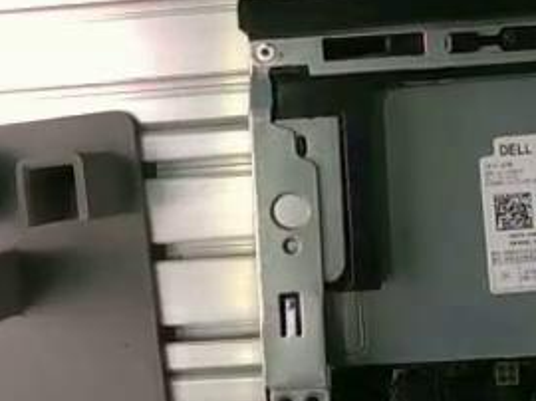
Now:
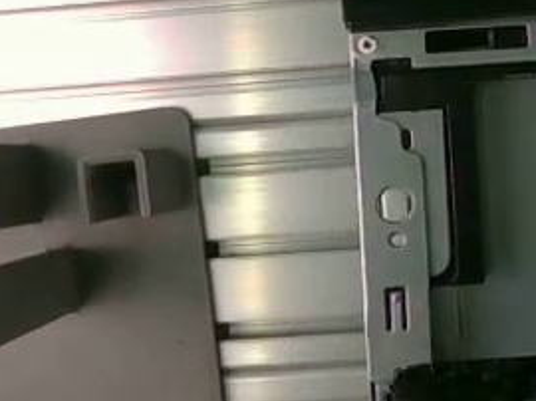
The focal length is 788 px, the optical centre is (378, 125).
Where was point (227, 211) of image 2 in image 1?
[177, 214]
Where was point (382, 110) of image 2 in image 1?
[277, 117]
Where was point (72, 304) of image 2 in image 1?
[16, 307]
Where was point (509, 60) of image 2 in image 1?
[405, 67]
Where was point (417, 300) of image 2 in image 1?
[312, 306]
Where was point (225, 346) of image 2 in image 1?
[171, 348]
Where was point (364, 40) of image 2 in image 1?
[262, 48]
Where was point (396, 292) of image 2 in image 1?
[290, 298]
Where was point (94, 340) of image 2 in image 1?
[39, 342]
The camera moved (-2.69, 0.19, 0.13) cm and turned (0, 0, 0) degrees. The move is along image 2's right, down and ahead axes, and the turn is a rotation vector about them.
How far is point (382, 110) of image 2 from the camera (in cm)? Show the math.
In image 1: (277, 117)
Lens distortion: small
With the camera's turn undone = (277, 117) rotated by (0, 0, 0) degrees = (277, 117)
Shift in x = 277 - 382 = -105 px
Pixels from centre = 277 - 378 = -101 px
Depth = (focal length * move right - pixels from centre * move ahead) / shift = (788 * (-2.69) - (-101) * 0.13) / (-105) = (-2119.72 - (-13.13)) / (-105) = -2106.59 / (-105) = 20.1 cm
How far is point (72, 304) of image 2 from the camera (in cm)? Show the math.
In image 1: (16, 307)
Lens distortion: small
With the camera's turn undone = (16, 307) rotated by (0, 0, 0) degrees = (16, 307)
Shift in x = 16 - 72 = -56 px
Pixels from centre = 16 - 378 = -362 px
Depth = (focal length * move right - pixels from centre * move ahead) / shift = (788 * (-2.69) - (-362) * 0.13) / (-56) = (-2119.72 - (-47.06)) / (-56) = -2072.66 / (-56) = 37.0 cm
